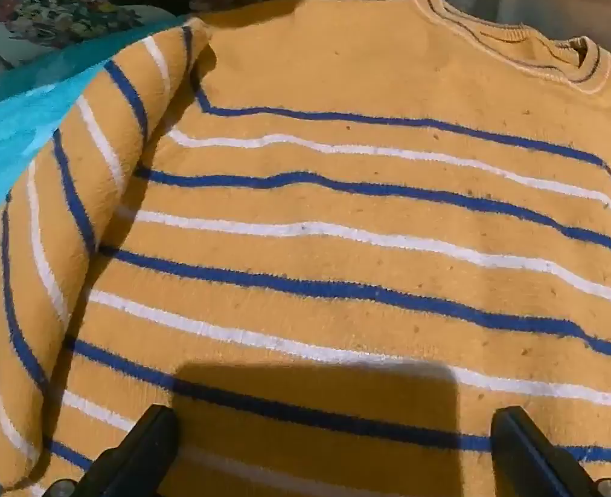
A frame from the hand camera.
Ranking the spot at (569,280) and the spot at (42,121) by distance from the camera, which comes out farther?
the spot at (42,121)

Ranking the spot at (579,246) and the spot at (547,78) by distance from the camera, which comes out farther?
the spot at (547,78)

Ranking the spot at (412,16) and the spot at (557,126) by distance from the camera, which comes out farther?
the spot at (412,16)

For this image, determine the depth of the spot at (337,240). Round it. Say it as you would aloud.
thirteen centimetres

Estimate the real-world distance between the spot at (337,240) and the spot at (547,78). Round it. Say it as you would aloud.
seventeen centimetres

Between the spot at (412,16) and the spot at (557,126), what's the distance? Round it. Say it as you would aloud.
twelve centimetres

